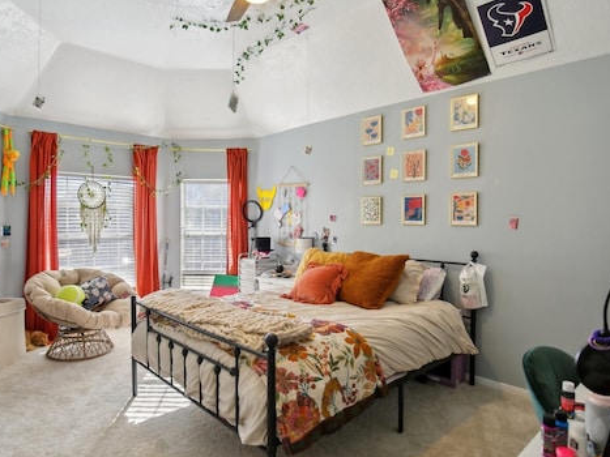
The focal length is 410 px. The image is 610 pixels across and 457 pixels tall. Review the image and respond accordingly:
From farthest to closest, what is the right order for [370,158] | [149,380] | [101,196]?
[101,196] → [370,158] → [149,380]

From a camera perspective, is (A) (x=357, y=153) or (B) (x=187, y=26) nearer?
(B) (x=187, y=26)

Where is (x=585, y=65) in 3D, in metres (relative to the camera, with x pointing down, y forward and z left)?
(-1.16, 3.05, -1.99)

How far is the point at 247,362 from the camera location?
2.09 m

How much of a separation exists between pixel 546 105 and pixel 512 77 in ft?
1.14

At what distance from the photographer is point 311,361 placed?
2129 mm

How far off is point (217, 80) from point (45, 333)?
361 centimetres

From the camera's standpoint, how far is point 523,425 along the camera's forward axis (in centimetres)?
294

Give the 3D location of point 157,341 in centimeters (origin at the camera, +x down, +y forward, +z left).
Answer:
(77, 277, 102)

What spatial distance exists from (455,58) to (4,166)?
4663 millimetres

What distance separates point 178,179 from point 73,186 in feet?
4.48

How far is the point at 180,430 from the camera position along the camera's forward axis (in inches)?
106

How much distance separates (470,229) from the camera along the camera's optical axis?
364cm

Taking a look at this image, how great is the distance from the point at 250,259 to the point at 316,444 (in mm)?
2868

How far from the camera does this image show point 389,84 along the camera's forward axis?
393 centimetres

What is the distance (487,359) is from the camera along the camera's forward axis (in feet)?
11.8

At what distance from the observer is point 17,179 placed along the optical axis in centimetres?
445

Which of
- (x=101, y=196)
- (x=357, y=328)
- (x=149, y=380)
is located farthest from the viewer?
(x=101, y=196)

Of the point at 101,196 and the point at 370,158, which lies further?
the point at 101,196

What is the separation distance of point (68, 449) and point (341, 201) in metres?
3.29

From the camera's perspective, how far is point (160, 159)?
5.67 metres

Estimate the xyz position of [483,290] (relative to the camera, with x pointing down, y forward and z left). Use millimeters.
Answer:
(500, 3486, -1442)

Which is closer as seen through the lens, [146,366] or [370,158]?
[146,366]
